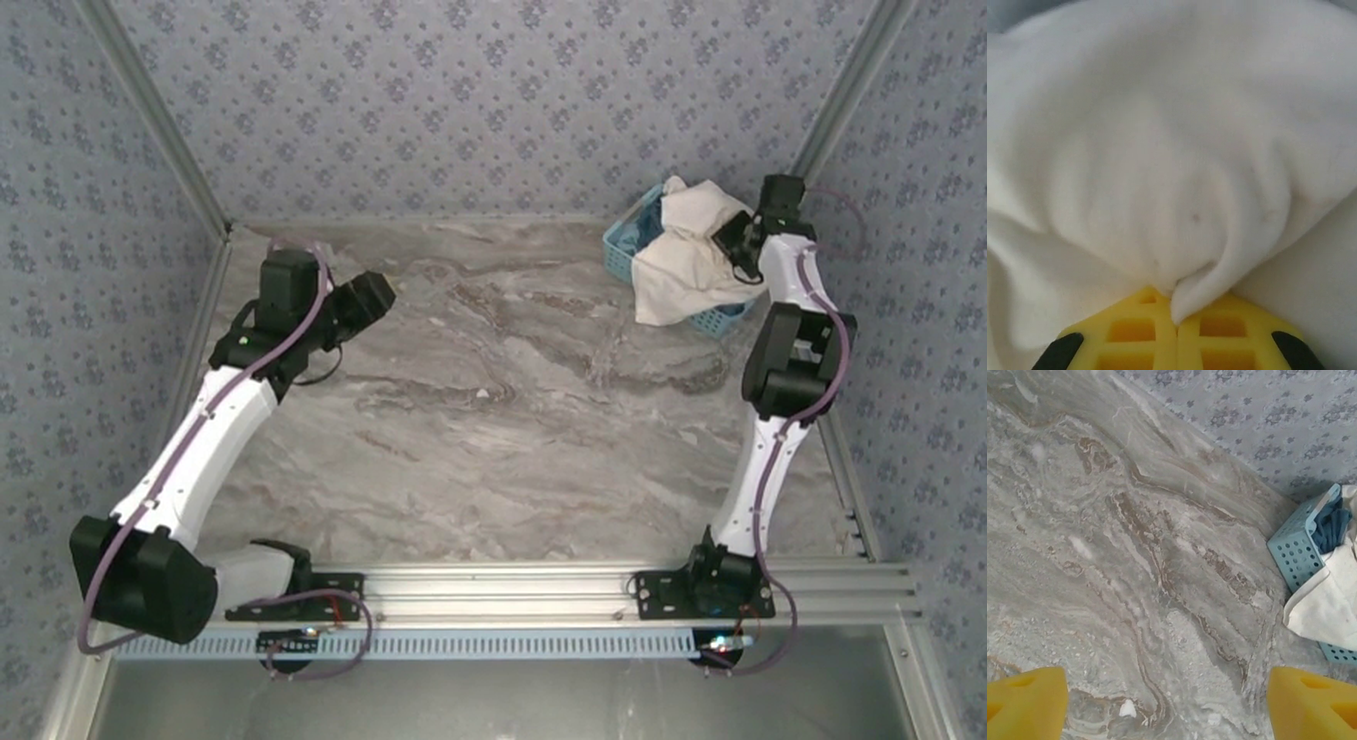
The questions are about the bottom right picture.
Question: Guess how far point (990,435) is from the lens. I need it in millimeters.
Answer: 319 millimeters, roughly.

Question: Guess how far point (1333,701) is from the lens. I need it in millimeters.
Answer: 70 millimeters, roughly.

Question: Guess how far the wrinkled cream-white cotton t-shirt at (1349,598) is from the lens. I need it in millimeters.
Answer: 568 millimeters, roughly.

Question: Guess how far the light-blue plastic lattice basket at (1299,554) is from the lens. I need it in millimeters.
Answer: 552 millimeters, roughly.

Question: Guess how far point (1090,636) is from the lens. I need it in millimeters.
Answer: 337 millimeters, roughly.

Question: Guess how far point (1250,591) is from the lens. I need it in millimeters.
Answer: 530 millimeters, roughly.

